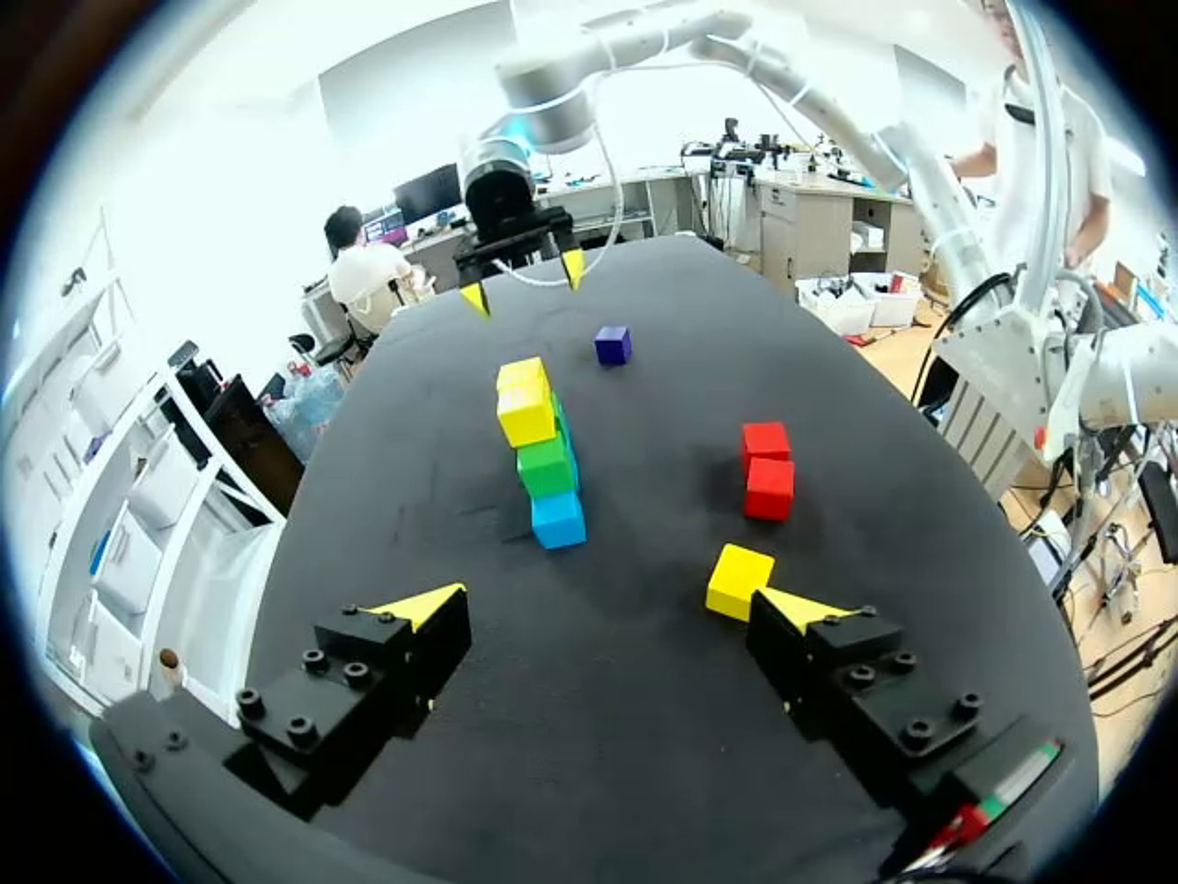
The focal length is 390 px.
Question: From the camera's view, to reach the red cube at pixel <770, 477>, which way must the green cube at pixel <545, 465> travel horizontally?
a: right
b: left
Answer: a

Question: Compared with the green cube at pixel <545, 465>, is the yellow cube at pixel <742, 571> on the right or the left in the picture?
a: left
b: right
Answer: b

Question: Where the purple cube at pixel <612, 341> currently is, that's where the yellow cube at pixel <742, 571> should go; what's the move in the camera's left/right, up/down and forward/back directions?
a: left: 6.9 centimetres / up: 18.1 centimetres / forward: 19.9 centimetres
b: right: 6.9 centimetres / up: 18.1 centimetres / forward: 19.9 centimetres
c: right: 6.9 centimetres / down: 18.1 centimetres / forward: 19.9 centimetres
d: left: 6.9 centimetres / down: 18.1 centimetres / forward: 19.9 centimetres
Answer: a

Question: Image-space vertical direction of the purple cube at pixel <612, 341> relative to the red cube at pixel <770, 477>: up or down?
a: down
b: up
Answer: b

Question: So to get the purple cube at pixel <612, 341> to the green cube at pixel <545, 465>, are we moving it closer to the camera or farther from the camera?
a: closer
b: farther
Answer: a

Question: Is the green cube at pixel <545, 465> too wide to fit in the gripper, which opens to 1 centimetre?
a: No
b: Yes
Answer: b

